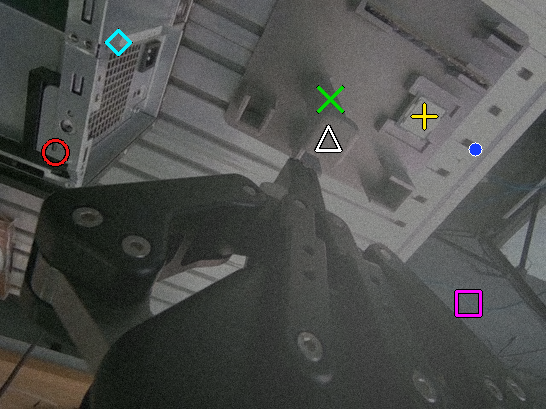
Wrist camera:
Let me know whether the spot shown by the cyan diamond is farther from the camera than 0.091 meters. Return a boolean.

True

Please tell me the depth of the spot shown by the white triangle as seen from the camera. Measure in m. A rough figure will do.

0.21

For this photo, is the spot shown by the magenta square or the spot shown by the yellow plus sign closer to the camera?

spot shown by the yellow plus sign

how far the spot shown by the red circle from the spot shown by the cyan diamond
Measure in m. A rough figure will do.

0.07

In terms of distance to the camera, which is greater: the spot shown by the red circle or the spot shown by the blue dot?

spot shown by the blue dot

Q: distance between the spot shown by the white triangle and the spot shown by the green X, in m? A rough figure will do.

0.05

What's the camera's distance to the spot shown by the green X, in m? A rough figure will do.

0.25

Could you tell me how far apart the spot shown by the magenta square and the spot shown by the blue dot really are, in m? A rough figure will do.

1.63

